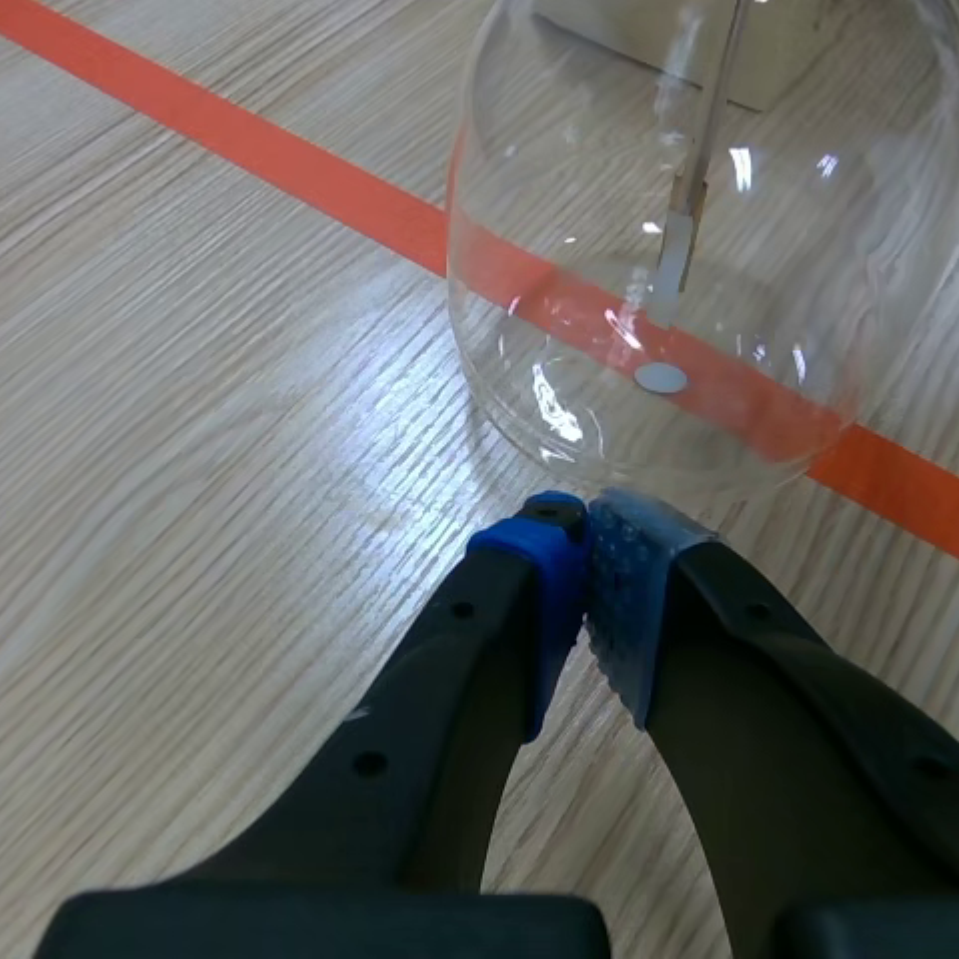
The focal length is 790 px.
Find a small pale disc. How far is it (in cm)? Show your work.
Position in the image: (659, 377)
Edge pixels: (635, 378), (687, 378)
Apparent size = 687 - 635 = 52 px
Real size: about 1.2 cm
Depth = focal length * real size / apparent size = 790 * 1.2 / 52 = 18.2 cm
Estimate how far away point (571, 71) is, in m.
0.24
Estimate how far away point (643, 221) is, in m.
0.21
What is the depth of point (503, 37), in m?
0.26
